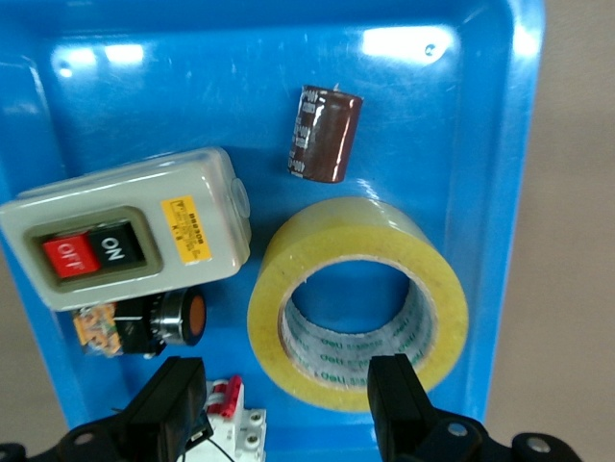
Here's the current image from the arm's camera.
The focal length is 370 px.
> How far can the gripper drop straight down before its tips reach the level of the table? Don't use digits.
Seven centimetres.
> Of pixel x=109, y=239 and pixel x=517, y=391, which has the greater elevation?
Pixel x=109, y=239.
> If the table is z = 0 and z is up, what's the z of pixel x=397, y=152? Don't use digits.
Zero centimetres.
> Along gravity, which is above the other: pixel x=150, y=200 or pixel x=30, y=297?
Pixel x=150, y=200.
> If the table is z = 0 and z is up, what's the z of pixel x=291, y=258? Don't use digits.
Five centimetres.
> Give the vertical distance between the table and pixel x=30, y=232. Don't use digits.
Six centimetres.
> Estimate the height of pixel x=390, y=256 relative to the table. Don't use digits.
Five centimetres.
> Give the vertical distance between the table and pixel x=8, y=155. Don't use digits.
Three centimetres.
